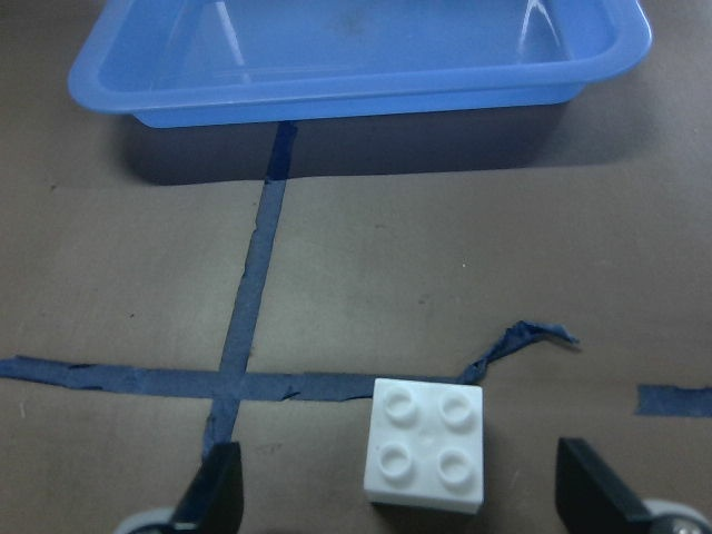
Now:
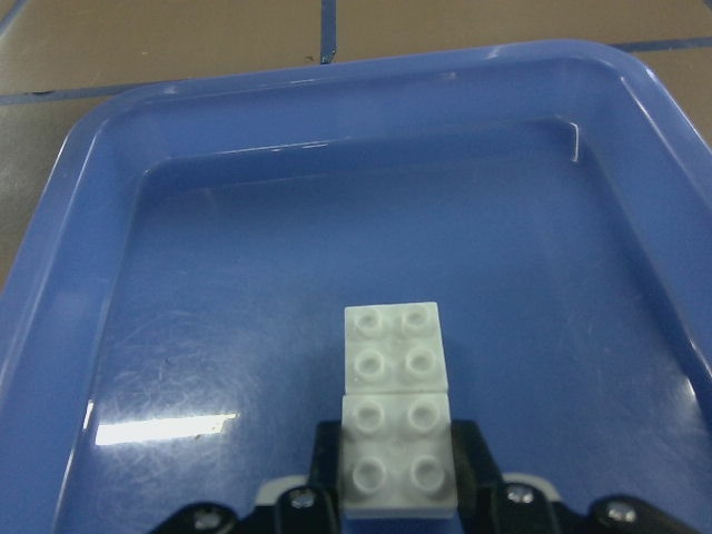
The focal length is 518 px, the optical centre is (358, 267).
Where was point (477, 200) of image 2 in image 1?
out of view
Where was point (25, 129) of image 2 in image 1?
out of view
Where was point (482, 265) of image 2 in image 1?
out of view
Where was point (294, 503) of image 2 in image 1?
on the gripper
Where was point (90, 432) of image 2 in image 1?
out of view
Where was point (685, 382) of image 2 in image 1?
out of view
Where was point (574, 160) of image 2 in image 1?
out of view
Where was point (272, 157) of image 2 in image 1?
out of view
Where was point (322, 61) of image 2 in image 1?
out of view
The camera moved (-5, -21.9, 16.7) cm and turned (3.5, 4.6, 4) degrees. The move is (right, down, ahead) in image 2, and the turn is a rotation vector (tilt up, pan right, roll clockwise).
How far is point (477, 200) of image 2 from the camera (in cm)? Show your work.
Match in image 1: out of view, so can't triangulate
Depth by eye ~ 23.0 cm
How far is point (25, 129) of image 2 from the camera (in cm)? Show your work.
Match in image 1: out of view, so can't triangulate
Depth by eye ~ 29.2 cm
